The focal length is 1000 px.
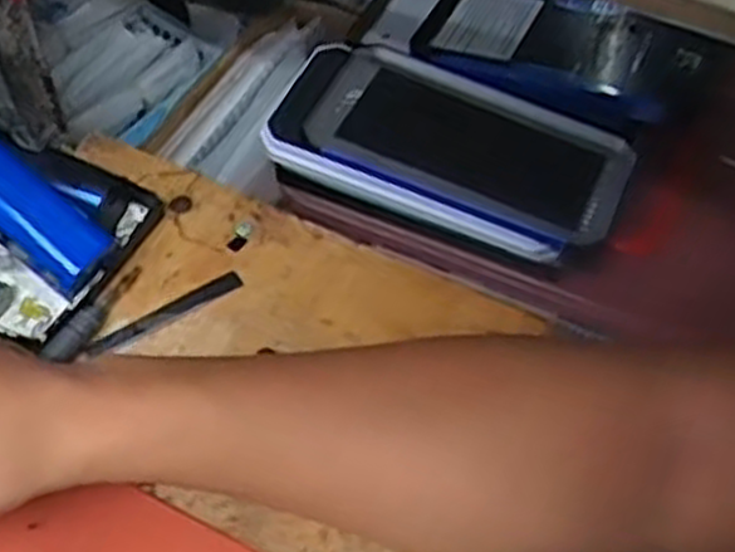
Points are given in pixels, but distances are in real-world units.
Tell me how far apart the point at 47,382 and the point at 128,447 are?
39 millimetres

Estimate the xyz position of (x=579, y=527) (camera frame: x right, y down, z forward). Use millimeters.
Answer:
(83, 98, 394)

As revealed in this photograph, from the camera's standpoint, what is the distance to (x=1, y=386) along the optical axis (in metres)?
0.365

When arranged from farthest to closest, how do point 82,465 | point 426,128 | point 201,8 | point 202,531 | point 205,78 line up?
point 201,8, point 205,78, point 426,128, point 202,531, point 82,465

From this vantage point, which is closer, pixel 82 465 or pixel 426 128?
pixel 82 465

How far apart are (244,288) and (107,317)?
6.9cm

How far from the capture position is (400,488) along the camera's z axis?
39.4 centimetres

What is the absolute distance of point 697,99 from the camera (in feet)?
1.786

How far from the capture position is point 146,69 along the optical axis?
2.306 feet

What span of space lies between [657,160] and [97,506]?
342 millimetres

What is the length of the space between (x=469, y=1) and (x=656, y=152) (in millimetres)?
135

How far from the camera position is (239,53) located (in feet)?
2.316

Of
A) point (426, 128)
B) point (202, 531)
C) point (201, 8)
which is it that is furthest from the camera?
point (201, 8)

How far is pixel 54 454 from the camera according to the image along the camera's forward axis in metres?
0.369

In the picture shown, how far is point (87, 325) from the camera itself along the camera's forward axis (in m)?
0.481

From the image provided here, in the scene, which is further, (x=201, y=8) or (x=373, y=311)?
(x=201, y=8)

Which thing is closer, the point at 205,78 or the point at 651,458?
the point at 651,458

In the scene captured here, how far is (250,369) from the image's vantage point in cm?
40.5

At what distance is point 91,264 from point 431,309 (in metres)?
0.168

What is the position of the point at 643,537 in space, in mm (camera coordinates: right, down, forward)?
(108, 102, 393)

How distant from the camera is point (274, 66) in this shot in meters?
0.710

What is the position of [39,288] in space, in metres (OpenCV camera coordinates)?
(-0.163, 0.006, 0.495)

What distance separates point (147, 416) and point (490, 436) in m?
0.131
